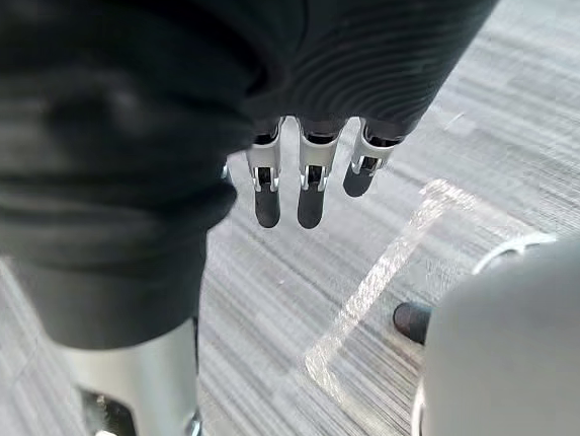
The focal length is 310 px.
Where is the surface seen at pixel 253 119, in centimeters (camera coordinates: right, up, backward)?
(-0.7, 2.0, -6.4)

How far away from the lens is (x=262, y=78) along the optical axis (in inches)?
2.19

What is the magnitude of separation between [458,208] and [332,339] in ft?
1.034

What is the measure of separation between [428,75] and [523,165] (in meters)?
0.559

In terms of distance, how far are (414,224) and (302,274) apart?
0.228 metres

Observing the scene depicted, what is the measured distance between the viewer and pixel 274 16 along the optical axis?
4.8 cm

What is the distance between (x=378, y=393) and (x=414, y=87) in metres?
0.538

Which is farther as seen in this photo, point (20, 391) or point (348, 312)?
point (20, 391)

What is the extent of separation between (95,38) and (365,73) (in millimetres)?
50

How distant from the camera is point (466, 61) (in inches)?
23.54

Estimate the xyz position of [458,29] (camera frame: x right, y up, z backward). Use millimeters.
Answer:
(32, 36, -61)

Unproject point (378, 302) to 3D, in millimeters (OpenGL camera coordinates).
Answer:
(155, -148, -532)

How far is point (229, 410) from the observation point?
58.1cm

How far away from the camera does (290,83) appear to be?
2.52 inches

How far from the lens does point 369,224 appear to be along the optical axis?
22.71 inches

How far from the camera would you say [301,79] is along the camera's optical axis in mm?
64

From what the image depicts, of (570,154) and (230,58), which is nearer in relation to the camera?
(230,58)

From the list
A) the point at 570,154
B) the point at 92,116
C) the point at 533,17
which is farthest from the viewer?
the point at 533,17

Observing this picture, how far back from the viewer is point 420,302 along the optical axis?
1.658 ft

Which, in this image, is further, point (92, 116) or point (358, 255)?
point (358, 255)

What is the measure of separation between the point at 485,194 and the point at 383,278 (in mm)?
218

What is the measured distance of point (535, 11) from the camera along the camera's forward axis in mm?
573

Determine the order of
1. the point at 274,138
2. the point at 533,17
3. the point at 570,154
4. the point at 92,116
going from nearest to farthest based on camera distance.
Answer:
the point at 92,116 < the point at 274,138 < the point at 570,154 < the point at 533,17
